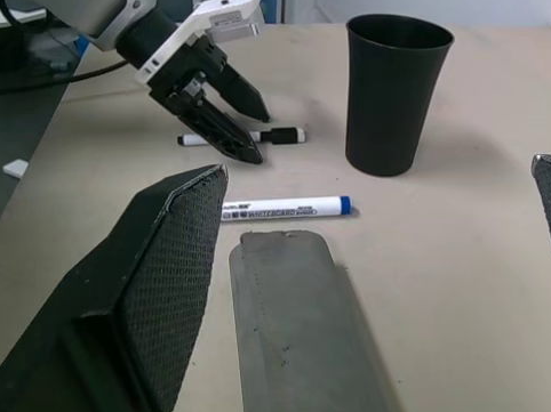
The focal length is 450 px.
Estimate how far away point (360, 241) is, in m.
0.286
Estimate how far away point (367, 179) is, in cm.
34.3
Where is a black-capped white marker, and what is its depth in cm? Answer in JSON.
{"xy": [280, 136], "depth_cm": 37.3}
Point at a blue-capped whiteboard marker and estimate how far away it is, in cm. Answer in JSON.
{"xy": [288, 208], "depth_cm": 29.2}
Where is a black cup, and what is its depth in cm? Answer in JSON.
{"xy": [397, 50], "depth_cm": 28.6}
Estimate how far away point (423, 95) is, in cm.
31.6
